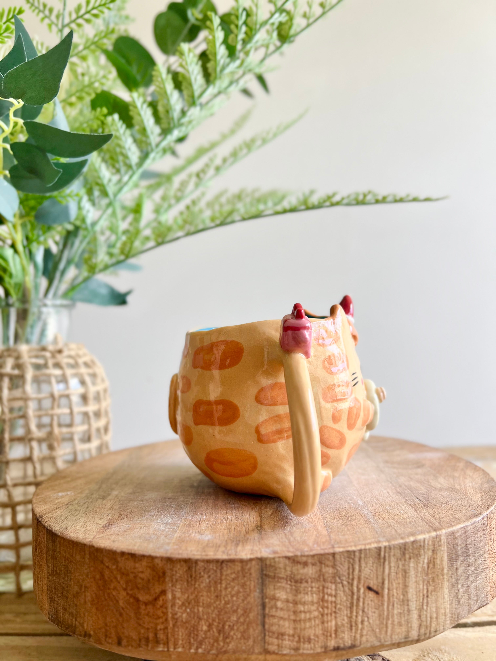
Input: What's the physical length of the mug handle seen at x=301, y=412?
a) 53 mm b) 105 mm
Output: b
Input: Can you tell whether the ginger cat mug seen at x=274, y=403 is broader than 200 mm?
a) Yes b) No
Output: b
